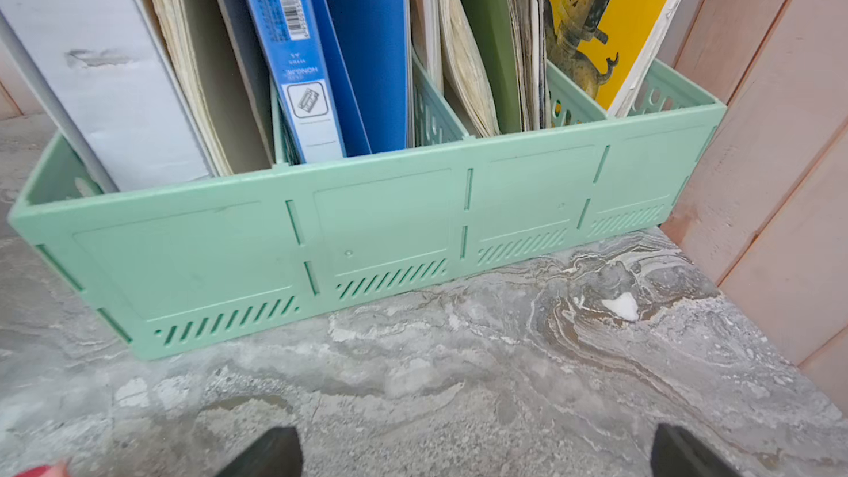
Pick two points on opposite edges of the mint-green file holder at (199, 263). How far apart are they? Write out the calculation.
True size ≈ 32.4 cm
Opposite edges: (44, 257), (710, 137)
Apparent size = √((710 - 44)² + (257 - 137)²) = 677 px
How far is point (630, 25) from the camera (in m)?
0.242
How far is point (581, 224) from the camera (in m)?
0.247
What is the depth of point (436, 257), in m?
0.214
